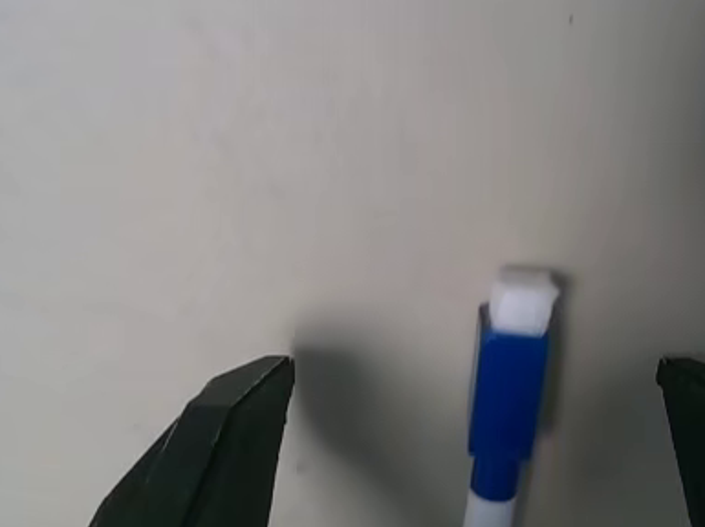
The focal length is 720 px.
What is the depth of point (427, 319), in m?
0.125
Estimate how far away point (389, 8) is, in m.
0.106
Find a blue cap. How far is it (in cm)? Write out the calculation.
Pixel: (511, 361)
Edge pixels: (473, 401), (538, 408)
Span in the image = sqrt((538 - 473)^2 + (408 - 401)^2) = 65 px
Real span ≈ 1.1 cm
Distance from the camera = focal length * real span / span in the image = 720 * 1.1 / 65 = 12.2 cm
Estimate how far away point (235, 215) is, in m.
0.120
